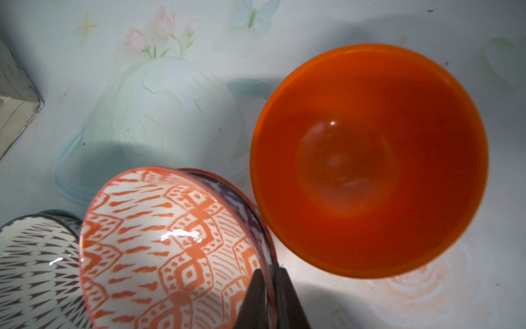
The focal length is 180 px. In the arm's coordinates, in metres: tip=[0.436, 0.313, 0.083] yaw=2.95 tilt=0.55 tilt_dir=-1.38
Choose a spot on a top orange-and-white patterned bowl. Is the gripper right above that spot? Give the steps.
Top orange-and-white patterned bowl: pixel (159, 244)
Going straight down, the gripper lands at: (283, 236)
Offset right in the image ≈ -0.084 m
Offset up in the image ≈ 0.001 m
Image right, in the arm's axes = (cos(yaw), sin(yaw)) = (cos(2.95), sin(2.95)) = (-0.982, 0.190)
Image up, in the arm's axes = (-sin(yaw), cos(yaw)) = (-0.190, -0.982)
Move = offset right * image right + offset up * image up = -0.084 * (-0.982, 0.190) + 0.001 * (-0.190, -0.982) = (0.082, -0.017) m
New position = tip + move = (0.436, 0.313) + (0.082, -0.017) = (0.518, 0.296) m
Length of the move = sqrt(0.082^2 + (-0.017)^2) = 0.084 m
Lined up (within 0.02 m)? 0.084 >= 0.02, so no
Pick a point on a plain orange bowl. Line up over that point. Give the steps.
Plain orange bowl: pixel (369, 159)
Going straight down, the gripper lands at: (283, 236)
Offset right in the image ≈ 0.066 m
Offset up in the image ≈ 0.060 m
Image right, in the arm's axes = (cos(yaw), sin(yaw)) = (cos(2.95), sin(2.95)) = (-0.982, 0.190)
Image up, in the arm's axes = (-sin(yaw), cos(yaw)) = (-0.190, -0.982)
Move = offset right * image right + offset up * image up = 0.066 * (-0.982, 0.190) + 0.060 * (-0.190, -0.982) = (-0.076, -0.046) m
New position = tip + move = (0.436, 0.313) + (-0.076, -0.046) = (0.360, 0.267) m
Length of the move = sqrt((-0.076)^2 + (-0.046)^2) = 0.089 m
Lined up before moving (within 0.02 m)? 0.089 >= 0.02, so no
